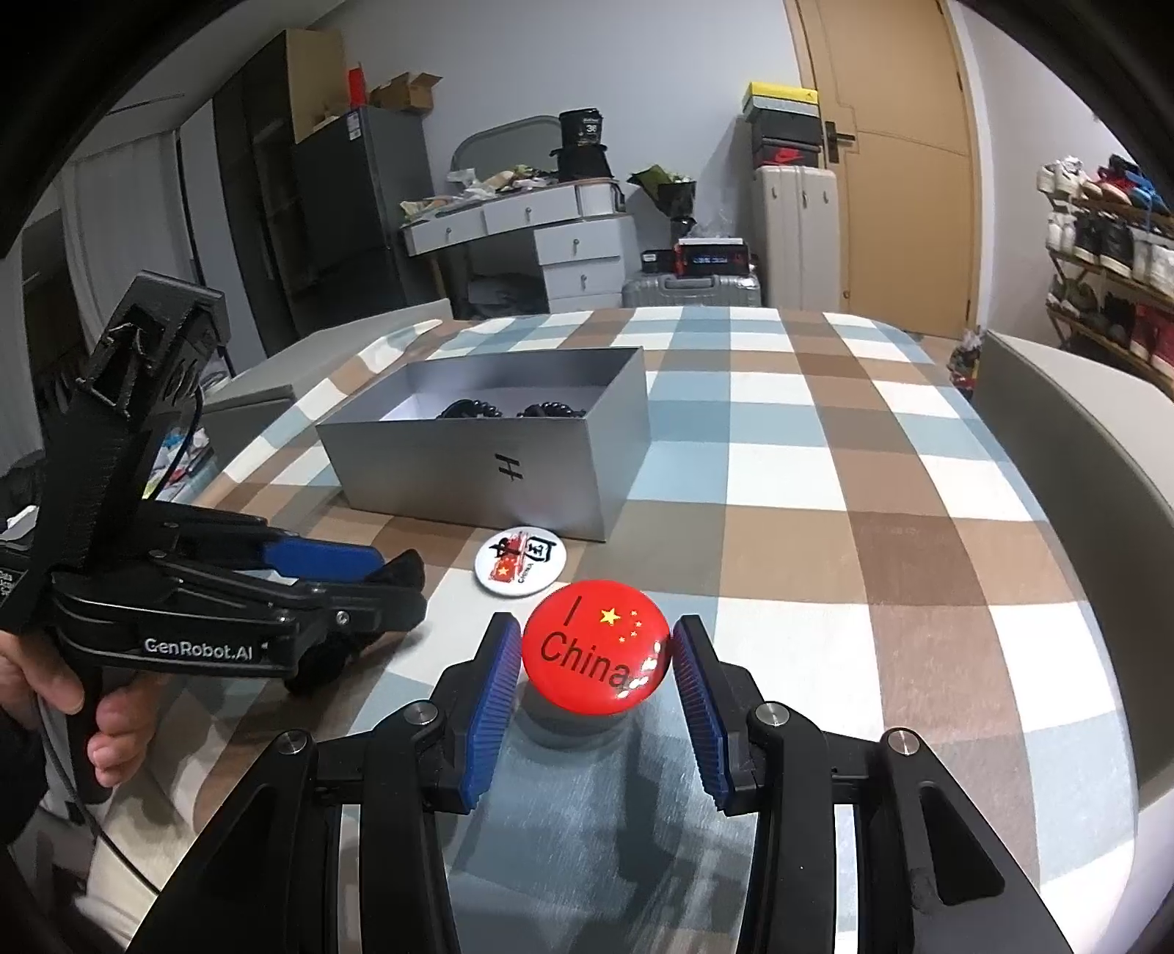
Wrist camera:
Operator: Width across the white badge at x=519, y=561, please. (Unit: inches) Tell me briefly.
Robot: The white badge at x=519, y=561 is approximately 1.7 in in width.
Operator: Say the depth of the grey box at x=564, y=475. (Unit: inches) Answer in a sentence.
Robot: In camera coordinates, the grey box at x=564, y=475 has a depth of 7.7 in.
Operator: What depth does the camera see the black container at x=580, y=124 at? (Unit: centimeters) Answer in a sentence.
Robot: In camera coordinates, the black container at x=580, y=124 has a depth of 124.4 cm.
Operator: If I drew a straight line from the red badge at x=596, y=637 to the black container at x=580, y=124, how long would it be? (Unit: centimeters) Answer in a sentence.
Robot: Measured point to point, the red badge at x=596, y=637 and the black container at x=580, y=124 are 186.3 cm apart.
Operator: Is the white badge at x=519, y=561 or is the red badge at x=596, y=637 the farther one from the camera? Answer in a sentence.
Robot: Of the two, the white badge at x=519, y=561 and the red badge at x=596, y=637, the farther is the white badge.
